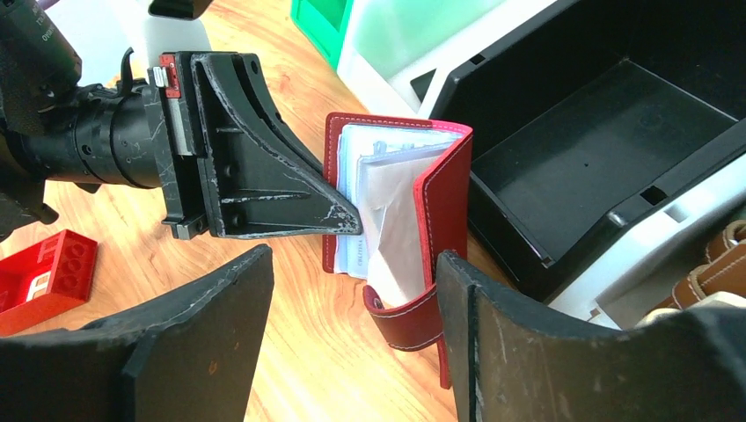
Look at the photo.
How far is the card holder at [439, 210] from where the fingertips are?
A: 3.8 cm B: 7.2 cm
Answer:
A
